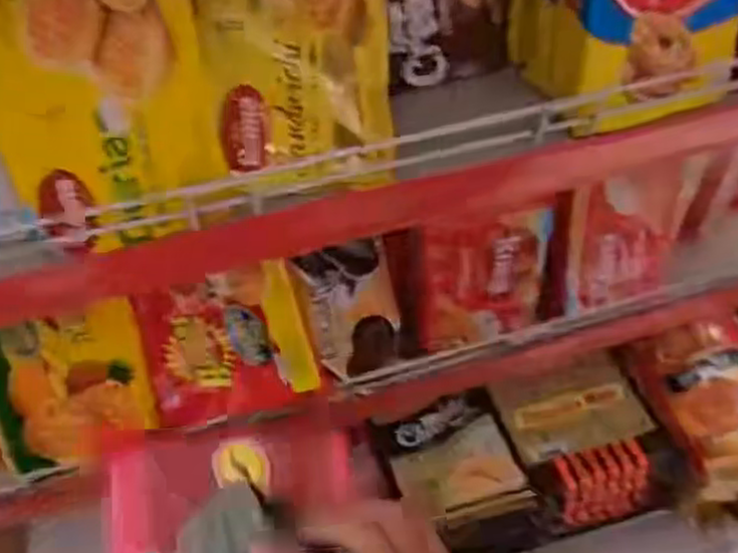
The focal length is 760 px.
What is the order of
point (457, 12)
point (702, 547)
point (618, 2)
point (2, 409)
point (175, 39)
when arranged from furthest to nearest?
point (702, 547), point (2, 409), point (457, 12), point (618, 2), point (175, 39)

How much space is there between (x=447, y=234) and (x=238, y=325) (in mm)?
185

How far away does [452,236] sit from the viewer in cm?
62.6

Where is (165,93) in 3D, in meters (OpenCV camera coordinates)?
(-0.118, -0.106, 0.424)

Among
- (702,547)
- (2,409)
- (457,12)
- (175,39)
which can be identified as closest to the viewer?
(175,39)

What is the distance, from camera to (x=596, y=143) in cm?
56.2

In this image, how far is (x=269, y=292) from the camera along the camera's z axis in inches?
23.90

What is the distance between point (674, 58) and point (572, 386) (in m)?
0.46

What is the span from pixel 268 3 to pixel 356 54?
63mm

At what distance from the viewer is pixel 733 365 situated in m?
0.88

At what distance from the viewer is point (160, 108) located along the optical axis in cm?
42.7

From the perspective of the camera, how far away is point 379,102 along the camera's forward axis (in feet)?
1.57

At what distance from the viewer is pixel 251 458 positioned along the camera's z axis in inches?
17.53

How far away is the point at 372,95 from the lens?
1.564 feet

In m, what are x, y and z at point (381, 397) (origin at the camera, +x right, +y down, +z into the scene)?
(0.011, 0.137, 0.879)

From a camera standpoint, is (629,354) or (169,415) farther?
(629,354)

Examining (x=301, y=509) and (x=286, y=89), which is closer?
(x=286, y=89)

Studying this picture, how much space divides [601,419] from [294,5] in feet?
2.00

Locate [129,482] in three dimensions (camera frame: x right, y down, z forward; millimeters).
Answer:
(-204, 174, 638)

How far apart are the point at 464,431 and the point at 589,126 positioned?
0.44m

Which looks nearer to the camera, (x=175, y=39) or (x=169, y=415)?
(x=175, y=39)

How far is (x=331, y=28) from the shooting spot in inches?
18.18

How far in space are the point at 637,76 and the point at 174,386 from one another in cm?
41.8
